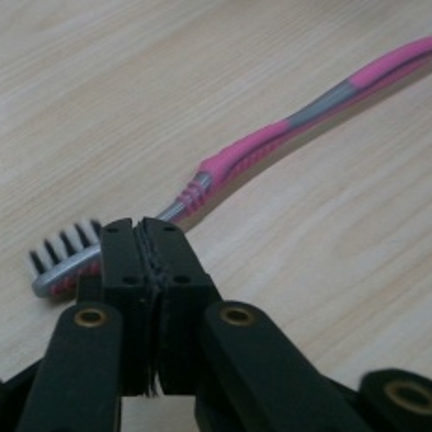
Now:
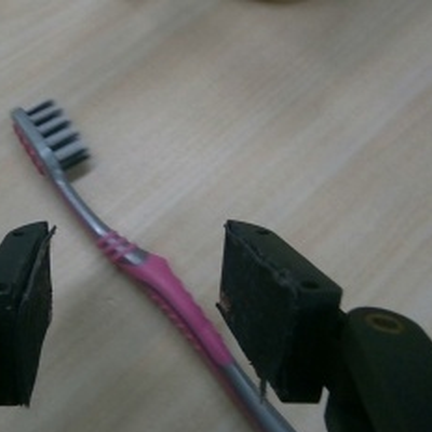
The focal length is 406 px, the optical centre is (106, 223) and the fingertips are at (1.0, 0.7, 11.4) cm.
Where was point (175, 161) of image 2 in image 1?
[263, 53]
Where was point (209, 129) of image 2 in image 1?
[292, 32]
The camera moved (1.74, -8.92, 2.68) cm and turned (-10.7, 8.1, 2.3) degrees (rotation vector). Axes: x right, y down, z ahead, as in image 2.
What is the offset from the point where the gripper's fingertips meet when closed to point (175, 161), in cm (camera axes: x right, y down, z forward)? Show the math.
Same point in image 1: (263, 53)
Lens distortion: small
Corrected for the turn = (263, 53) rotated by (10.7, -8.1, -2.3) degrees = (204, -40)
Parallax in y = -40 - 161 = -201 px
Pixels from centre = -40 - 223 = -263 px
Depth = (focal length × move down - pixels from centre × move ahead) / parallax = (406 × (-8.92) - (-263) × 2.68) / (-201) = (-3621.52 - (-704.84)) / (-201) = -2916.68 / (-201) = 14.5 cm
Right of the camera = (x - centre x) × depth / focal length = (175 - 106) × 14.5 / 406 = 2.5 cm
Down from the camera = (y - centre y) × depth / focal length = (161 - 223) × 14.5 / 406 = -2.2 cm
From the fingertips = (right, down, depth) - fingertips = (2.5, -2.2, 14.5) - (1.0, 0.7, 11.4) = (1.5, -2.9, 3.1) cm
Would closing now pinch that exact spot? no
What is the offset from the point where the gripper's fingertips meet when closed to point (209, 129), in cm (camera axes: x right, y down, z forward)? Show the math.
Same point in image 1: (292, 32)
Lens distortion: small
Corrected for the turn = (292, 32) rotated by (10.7, -8.1, -2.3) degrees = (233, -64)
Parallax in y = -64 - 129 = -193 px
Pixels from centre = -64 - 223 = -287 px
Depth = (focal length × move down - pixels from centre × move ahead) / parallax = (406 × (-8.92) - (-287) × 2.68) / (-193) = (-3621.52 - (-769.16)) / (-193) = -2852.36 / (-193) = 14.8 cm
Right of the camera = (x - centre x) × depth / focal length = (209 - 106) × 14.8 / 406 = 3.8 cm
Down from the camera = (y - centre y) × depth / focal length = (129 - 223) × 14.8 / 406 = -3.4 cm
From the fingertips = (right, down, depth) - fingertips = (3.8, -3.4, 14.8) - (1.0, 0.7, 11.4) = (2.8, -4.1, 3.4) cm
Would closing now pinch that exact spot? no
